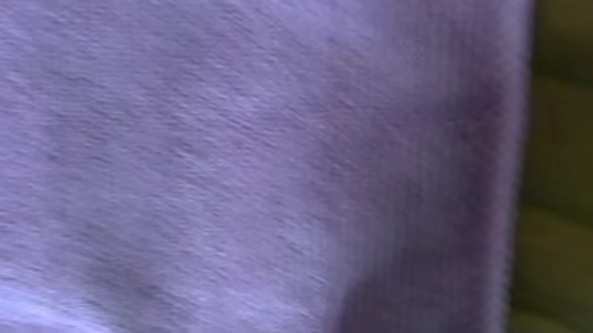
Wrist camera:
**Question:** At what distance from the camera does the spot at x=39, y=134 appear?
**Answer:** about 4.5 inches

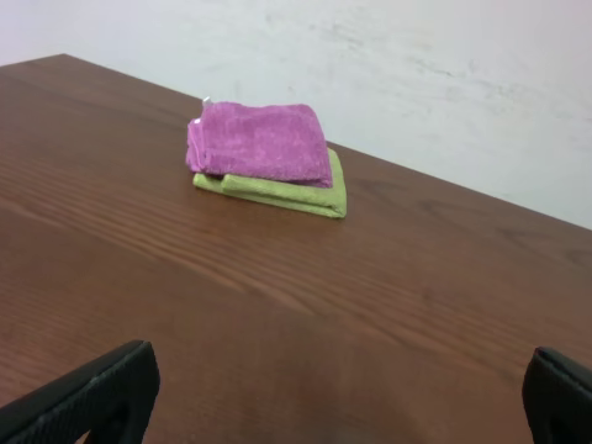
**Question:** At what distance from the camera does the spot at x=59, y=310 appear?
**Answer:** about 11.5 inches

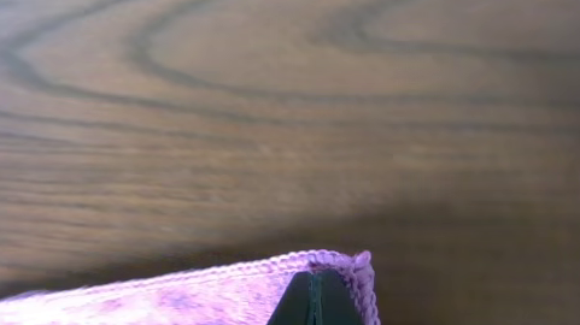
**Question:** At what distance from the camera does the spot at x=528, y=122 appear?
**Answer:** about 5.2 inches

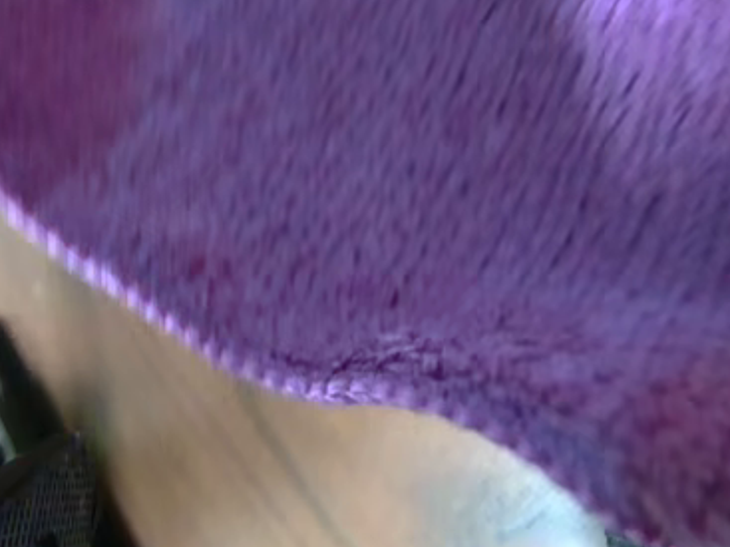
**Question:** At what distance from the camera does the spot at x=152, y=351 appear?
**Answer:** about 9.7 inches

